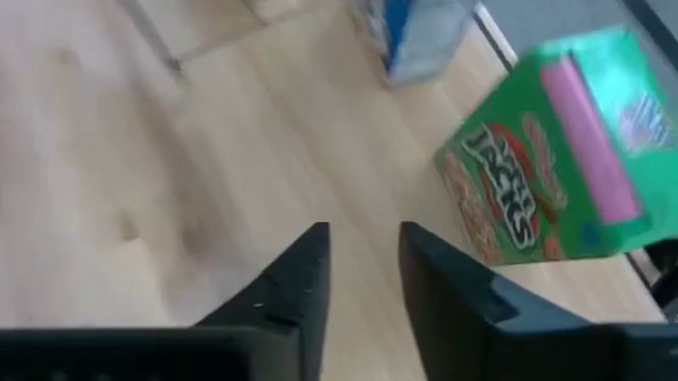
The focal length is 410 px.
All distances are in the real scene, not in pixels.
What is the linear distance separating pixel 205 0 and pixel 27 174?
18.5 centimetres

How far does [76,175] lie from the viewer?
0.945 ft

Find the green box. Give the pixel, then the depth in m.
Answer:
(571, 152), 0.134 m

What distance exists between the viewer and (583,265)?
246mm

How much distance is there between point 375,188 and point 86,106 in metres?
0.223

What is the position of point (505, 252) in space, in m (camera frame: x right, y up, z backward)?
(0.082, -0.030, -0.204)

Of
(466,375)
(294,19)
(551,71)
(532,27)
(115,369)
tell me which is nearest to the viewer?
(115,369)

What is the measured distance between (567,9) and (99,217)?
154.9 cm

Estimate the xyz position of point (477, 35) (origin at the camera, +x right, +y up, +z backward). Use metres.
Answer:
(0.095, 0.105, -0.278)

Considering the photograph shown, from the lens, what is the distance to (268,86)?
0.859 ft

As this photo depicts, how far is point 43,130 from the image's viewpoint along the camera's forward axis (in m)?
0.294

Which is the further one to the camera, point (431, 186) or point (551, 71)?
point (431, 186)

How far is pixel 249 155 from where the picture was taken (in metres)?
0.252

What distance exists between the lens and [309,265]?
8.0 centimetres

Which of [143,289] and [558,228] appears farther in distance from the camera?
[143,289]

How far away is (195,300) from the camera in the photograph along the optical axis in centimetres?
27.4

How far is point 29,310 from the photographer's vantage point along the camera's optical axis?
26.8 centimetres

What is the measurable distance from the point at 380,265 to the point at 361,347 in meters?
0.046
